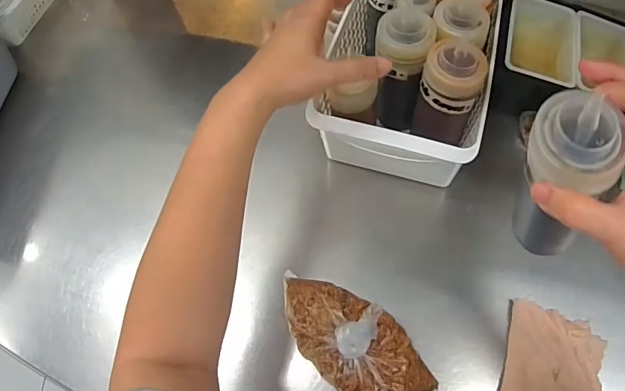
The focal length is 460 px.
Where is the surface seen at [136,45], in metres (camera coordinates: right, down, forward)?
(-0.307, -0.248, 0.713)

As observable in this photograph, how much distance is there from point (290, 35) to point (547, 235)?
0.849 feet

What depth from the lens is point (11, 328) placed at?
1.656 ft

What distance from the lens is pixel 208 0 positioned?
69.1 centimetres

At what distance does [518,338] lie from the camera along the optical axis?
430 millimetres

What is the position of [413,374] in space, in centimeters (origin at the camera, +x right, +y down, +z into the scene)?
(9.2, 17.1, 40.7)

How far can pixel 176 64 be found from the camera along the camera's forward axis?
2.251 feet

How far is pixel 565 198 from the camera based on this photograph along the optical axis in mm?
219

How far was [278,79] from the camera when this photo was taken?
0.323m

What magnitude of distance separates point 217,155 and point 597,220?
9.50 inches

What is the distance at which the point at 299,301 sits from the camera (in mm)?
451

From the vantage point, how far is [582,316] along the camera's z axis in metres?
0.450

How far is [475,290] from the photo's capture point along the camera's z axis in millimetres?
514

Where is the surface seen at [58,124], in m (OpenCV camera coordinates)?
(-0.414, -0.110, 0.653)
